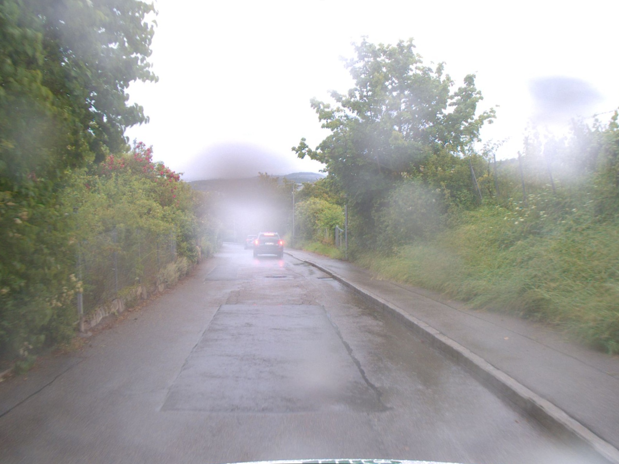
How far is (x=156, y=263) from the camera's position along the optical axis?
14.5 meters

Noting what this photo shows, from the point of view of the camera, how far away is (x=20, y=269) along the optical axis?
6.08 meters

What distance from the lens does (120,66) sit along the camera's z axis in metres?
7.13

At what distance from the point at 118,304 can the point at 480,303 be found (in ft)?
20.1

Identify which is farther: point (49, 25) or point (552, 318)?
point (552, 318)

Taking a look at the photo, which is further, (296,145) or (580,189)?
(296,145)

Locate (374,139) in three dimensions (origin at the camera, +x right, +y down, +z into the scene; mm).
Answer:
(2313, -3167, 22290)

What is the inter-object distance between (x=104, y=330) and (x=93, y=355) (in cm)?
163

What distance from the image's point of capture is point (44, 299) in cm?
677

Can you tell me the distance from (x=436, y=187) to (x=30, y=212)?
626 inches

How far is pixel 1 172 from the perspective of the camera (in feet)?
15.2

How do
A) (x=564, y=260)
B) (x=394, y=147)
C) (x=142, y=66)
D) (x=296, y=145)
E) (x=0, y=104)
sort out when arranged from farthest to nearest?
(x=296, y=145) > (x=394, y=147) > (x=564, y=260) > (x=142, y=66) > (x=0, y=104)

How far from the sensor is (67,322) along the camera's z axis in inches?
282

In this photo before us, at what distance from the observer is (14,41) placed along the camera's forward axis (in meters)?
4.22

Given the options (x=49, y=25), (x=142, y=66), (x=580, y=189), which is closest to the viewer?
(x=49, y=25)

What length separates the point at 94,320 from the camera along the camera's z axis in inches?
361

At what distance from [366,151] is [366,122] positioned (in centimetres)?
306

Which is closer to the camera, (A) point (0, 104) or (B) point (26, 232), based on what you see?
(A) point (0, 104)

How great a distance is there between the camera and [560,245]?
34.3ft

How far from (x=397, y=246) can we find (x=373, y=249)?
144 inches

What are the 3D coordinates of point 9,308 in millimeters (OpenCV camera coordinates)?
(-2833, 687, 5959)

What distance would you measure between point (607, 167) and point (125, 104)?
858 centimetres

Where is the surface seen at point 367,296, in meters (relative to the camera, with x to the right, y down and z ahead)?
(1.31, 1.39, 14.04)
